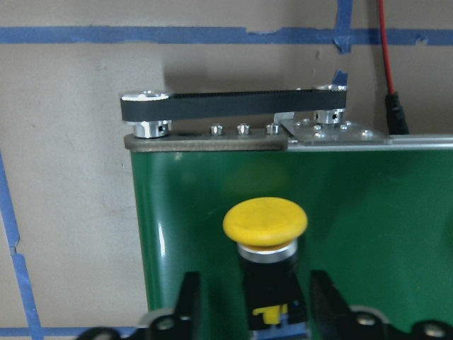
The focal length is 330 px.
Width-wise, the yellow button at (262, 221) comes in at 39mm.
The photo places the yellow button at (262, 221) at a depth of 153mm.
